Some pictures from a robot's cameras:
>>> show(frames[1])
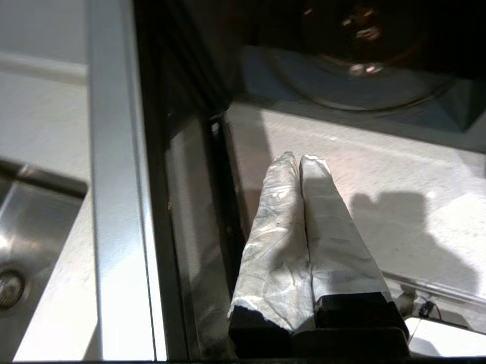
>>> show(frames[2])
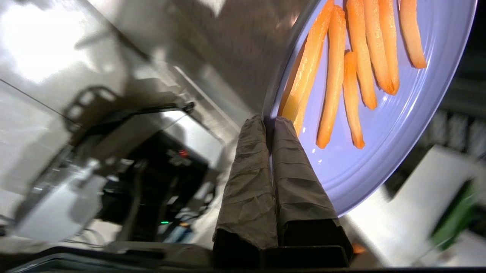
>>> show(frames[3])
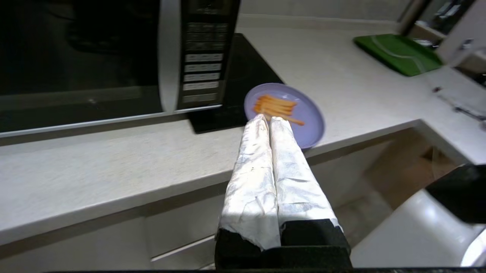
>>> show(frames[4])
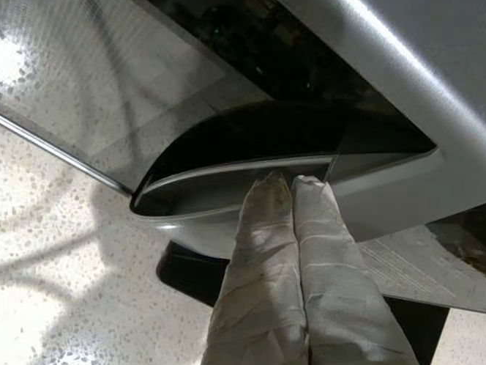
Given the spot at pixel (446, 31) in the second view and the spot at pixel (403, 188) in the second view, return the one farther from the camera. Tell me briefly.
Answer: The spot at pixel (403, 188) in the second view is the farther one.
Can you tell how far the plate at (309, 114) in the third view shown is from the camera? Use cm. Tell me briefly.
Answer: Looks like 61.7 cm.
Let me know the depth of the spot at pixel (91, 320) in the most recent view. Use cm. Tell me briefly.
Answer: Close to 33.2 cm.
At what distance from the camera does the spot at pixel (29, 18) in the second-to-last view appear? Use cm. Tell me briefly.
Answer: That's 29.5 cm.
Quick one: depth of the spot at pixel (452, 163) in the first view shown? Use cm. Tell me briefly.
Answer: 41.5 cm.
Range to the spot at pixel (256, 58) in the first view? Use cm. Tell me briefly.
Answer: 49.7 cm or so.
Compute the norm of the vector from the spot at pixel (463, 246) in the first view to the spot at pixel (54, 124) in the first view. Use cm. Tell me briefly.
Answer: About 66.1 cm.
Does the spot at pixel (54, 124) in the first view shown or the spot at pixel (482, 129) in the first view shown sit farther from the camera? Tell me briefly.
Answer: The spot at pixel (54, 124) in the first view shown, it's more distant.
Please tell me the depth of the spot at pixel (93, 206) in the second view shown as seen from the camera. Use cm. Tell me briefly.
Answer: 84.3 cm from the camera.
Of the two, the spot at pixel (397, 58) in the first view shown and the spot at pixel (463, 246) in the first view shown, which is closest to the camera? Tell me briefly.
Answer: The spot at pixel (463, 246) in the first view shown is in front.
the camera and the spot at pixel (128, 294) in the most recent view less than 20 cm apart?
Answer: no
